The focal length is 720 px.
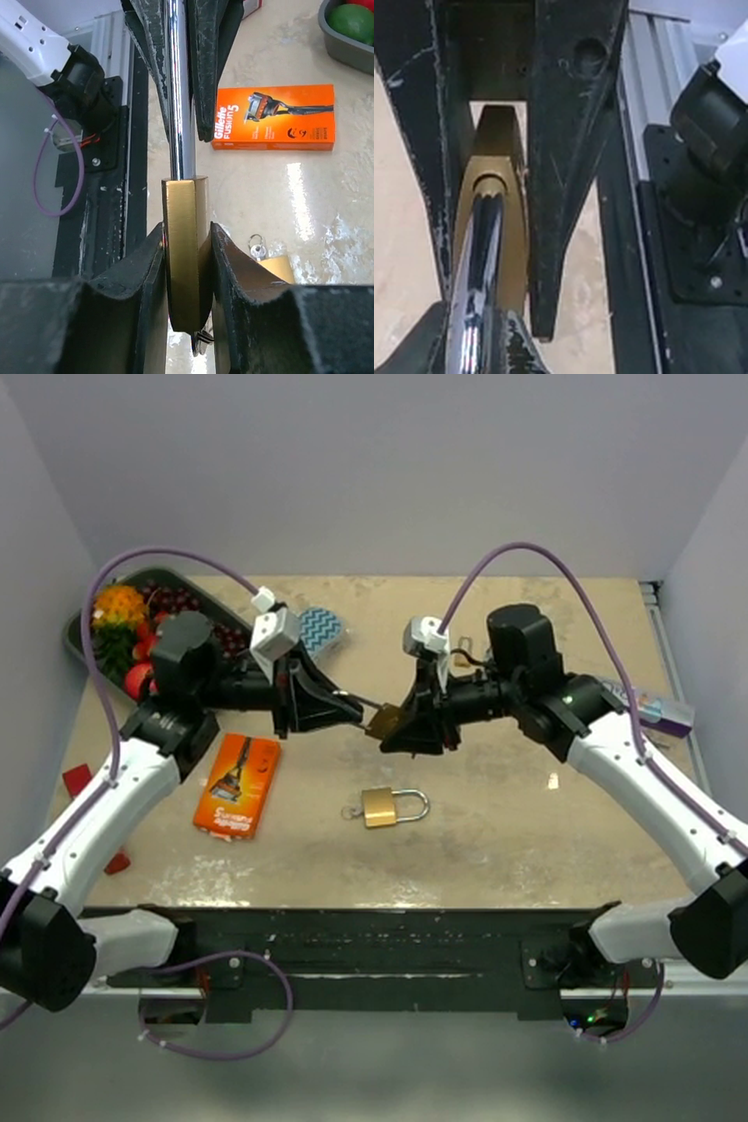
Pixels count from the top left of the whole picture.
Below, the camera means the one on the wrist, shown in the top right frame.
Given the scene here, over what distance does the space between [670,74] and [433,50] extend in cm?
62.9

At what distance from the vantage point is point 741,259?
613 millimetres

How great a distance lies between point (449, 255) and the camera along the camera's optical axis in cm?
18.5

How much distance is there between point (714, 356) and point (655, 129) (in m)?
0.242

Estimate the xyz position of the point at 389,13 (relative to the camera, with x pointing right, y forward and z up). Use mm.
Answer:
(-40, 165, 40)

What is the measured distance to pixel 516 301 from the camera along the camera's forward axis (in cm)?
16.6

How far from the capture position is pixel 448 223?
0.184m

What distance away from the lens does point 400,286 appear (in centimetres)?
52.2

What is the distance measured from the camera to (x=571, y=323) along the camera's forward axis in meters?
0.540

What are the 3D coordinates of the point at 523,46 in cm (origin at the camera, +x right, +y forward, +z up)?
(-1.1, 20.3, 4.0)

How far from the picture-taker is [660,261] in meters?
0.596

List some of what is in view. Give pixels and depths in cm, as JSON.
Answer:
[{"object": "steel shackle", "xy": [472, 290], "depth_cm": 13.9}]

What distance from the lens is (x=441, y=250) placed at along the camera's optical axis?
18.6 centimetres

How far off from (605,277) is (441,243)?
403mm
